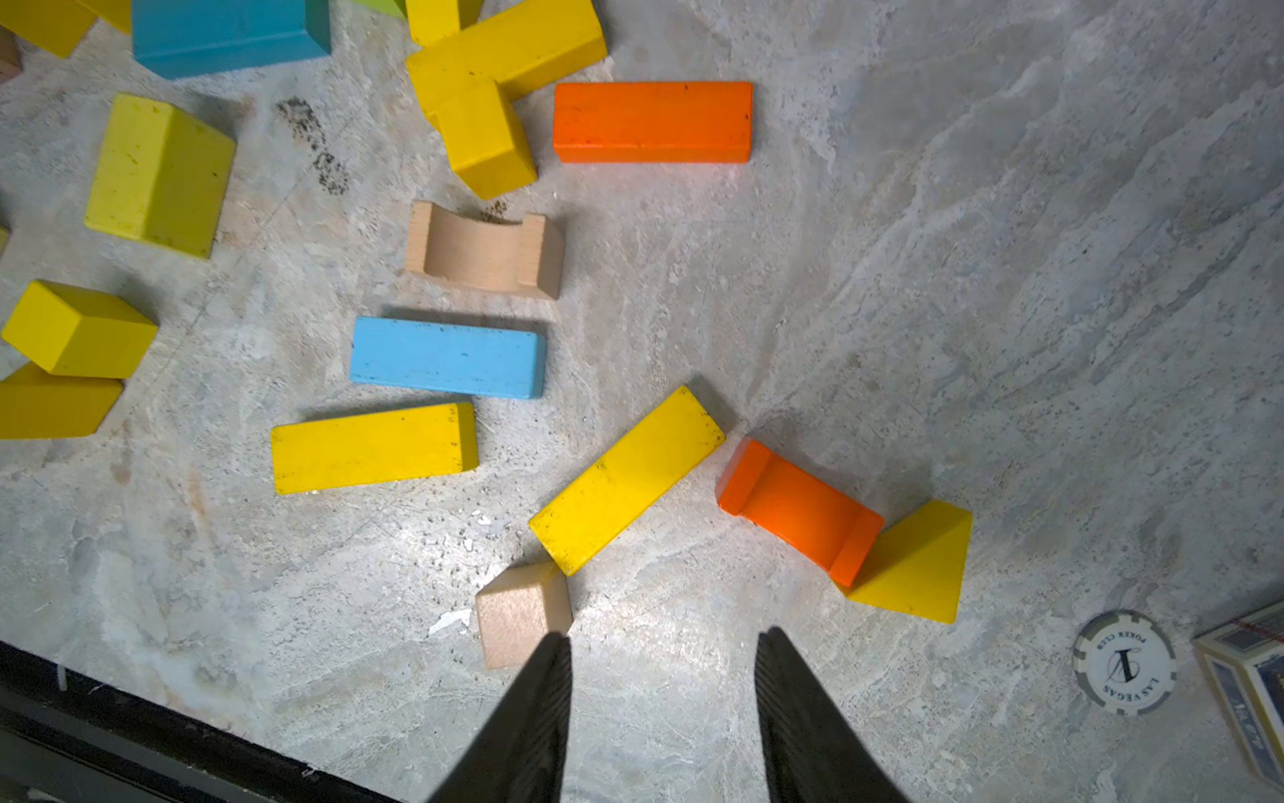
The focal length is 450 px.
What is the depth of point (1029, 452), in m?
0.205
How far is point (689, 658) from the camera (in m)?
0.210
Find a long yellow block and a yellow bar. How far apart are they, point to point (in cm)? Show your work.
Long yellow block: at (675, 436), depth ≈ 19.9 cm
Yellow bar: at (542, 40), depth ≈ 20.8 cm
Gap in the image plane ≈ 18.1 cm
Depth gap = 20.8 - 19.9 = 0.9 cm
Straight-line distance = √(gap in the image plane² + depth gap²) = √(18.1² + 0.9²) = 18.1 cm
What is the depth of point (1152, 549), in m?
0.201
